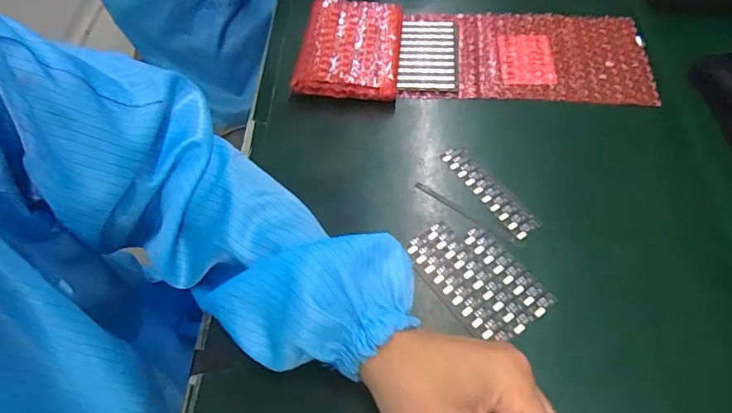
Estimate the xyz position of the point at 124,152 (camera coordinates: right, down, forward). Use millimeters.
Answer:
(-147, -33, 284)

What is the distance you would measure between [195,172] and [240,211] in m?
0.05

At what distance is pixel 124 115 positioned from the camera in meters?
0.28

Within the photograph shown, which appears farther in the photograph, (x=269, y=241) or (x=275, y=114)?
(x=275, y=114)

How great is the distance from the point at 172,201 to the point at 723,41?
568 millimetres

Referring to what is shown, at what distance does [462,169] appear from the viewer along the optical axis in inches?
15.59

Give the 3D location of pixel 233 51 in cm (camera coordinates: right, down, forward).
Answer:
(-20.9, -24.6, 74.0)

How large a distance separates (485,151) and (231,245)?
0.23 meters

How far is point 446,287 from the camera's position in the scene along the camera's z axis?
341 mm

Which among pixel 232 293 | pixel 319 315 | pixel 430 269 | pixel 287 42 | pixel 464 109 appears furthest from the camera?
pixel 287 42

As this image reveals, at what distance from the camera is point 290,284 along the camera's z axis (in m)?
0.26

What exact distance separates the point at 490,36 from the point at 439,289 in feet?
0.94

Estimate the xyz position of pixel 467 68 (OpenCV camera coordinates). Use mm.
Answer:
(100, -136, 462)

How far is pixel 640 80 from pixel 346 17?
290 millimetres

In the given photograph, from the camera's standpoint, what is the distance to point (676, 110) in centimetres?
42.3

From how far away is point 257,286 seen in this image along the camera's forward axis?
271 mm

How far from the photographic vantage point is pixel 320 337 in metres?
0.25

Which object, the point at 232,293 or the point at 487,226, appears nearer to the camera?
the point at 232,293

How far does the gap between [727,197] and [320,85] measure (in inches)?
14.02

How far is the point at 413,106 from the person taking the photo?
443 mm

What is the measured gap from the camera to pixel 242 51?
2.407ft

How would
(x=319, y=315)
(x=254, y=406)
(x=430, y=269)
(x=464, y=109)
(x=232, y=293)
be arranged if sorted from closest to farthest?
(x=319, y=315) < (x=232, y=293) < (x=254, y=406) < (x=430, y=269) < (x=464, y=109)
